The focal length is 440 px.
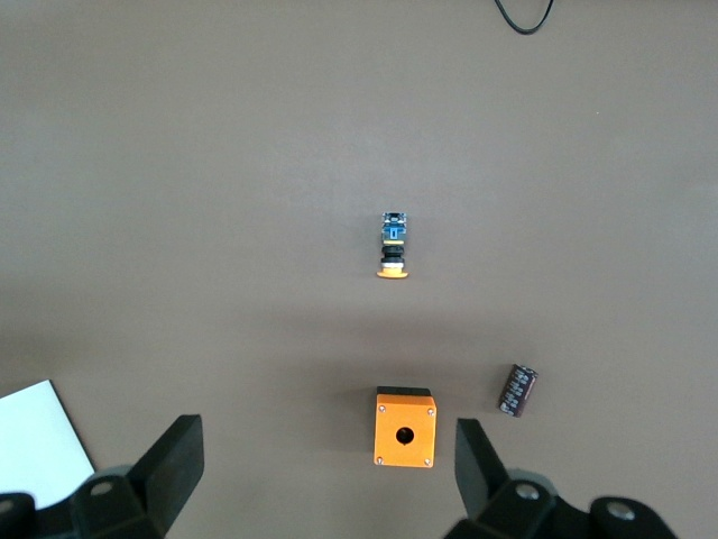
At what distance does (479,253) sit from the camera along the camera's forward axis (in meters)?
0.564

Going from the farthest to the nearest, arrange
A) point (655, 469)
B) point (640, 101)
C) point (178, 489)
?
1. point (655, 469)
2. point (640, 101)
3. point (178, 489)

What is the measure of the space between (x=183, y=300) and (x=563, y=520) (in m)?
0.564

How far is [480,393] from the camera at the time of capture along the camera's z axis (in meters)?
0.580

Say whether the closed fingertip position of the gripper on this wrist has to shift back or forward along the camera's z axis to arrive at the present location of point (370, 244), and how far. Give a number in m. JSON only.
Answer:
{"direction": "forward", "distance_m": 0.405}

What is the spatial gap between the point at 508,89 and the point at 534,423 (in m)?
0.439

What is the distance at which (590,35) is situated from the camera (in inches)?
21.14

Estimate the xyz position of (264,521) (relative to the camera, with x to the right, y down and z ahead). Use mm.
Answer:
(-138, 352, 606)

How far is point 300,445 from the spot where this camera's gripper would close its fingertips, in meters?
0.473

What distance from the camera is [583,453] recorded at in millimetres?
581

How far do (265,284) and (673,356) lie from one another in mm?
547

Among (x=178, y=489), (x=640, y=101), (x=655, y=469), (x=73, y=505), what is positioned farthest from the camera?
(x=655, y=469)

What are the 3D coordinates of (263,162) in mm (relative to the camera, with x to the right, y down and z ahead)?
(-129, -142, 565)

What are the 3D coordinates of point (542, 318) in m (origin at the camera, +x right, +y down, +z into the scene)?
(0.237, 0.062, 0.569)

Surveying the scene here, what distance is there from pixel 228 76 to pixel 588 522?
0.597 metres

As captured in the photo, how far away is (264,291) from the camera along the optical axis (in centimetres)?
57.9

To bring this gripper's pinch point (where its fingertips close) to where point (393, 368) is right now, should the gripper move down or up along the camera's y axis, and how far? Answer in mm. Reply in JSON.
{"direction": "down", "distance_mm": 71}

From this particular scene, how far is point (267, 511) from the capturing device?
60.5 centimetres

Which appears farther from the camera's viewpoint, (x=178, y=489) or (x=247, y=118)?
(x=247, y=118)

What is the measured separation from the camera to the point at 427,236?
56.5cm

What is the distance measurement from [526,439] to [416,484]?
0.161m

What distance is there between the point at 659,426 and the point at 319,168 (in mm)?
566

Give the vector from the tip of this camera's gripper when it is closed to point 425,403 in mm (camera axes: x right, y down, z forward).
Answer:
(89, 102, 365)

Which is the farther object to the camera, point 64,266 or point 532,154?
point 64,266

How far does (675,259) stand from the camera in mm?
556

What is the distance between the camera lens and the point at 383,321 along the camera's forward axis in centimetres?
57.7
